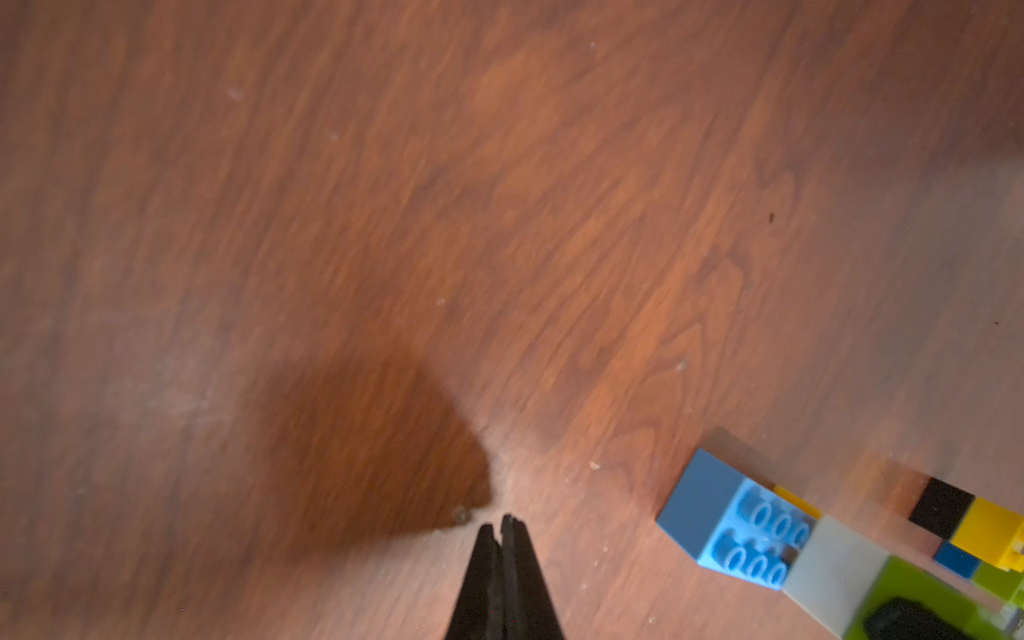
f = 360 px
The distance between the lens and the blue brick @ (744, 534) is 12.4 cm.
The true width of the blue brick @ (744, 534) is 3.1 cm.
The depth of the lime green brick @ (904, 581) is 11.2 cm.
